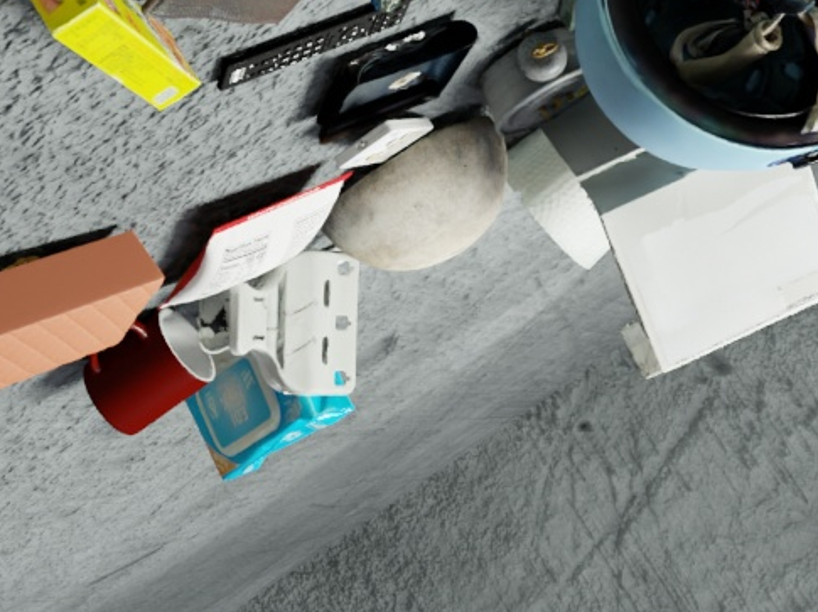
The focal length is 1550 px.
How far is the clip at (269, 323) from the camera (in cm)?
131.1
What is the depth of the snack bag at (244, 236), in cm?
121.6
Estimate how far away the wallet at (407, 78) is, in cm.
109.9
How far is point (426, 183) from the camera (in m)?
1.28
